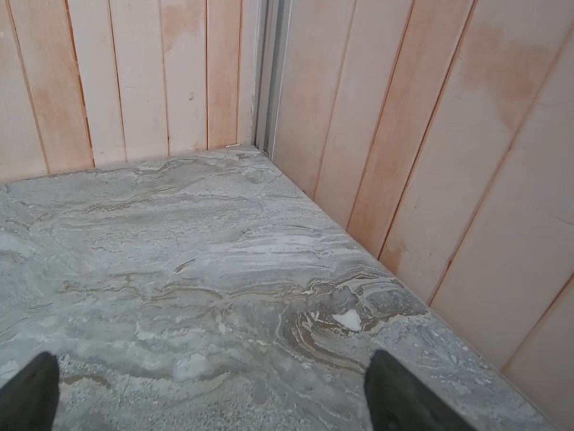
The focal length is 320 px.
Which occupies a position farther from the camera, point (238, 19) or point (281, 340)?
point (238, 19)

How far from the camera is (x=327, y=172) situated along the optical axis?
1.514 ft

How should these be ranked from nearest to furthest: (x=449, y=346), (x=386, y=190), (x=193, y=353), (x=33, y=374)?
1. (x=33, y=374)
2. (x=193, y=353)
3. (x=449, y=346)
4. (x=386, y=190)

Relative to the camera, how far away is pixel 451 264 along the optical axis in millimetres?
345

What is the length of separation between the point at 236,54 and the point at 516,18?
0.32 m

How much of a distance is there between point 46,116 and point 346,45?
0.39 m

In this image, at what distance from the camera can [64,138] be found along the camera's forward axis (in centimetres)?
38.5

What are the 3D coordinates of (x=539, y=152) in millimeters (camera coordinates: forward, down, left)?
(273, -44, -176)

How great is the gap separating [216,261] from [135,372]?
12.3 cm

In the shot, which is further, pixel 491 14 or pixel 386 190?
pixel 386 190

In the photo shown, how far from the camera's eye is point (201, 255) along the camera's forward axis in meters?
0.32

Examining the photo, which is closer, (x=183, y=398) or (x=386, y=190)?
(x=183, y=398)

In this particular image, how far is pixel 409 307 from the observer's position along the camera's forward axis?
0.32m

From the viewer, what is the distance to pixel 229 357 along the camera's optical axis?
9.55 inches

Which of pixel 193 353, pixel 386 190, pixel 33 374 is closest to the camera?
pixel 33 374

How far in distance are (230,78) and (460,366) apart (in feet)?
1.36

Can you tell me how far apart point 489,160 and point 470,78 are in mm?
65

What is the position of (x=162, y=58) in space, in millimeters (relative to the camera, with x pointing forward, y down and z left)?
(405, -204, 173)

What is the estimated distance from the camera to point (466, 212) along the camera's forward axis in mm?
324

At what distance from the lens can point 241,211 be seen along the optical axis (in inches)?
15.51

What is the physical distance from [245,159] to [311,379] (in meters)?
0.34

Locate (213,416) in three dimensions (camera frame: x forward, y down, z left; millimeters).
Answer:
(209, 120, 49)

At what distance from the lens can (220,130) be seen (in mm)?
508
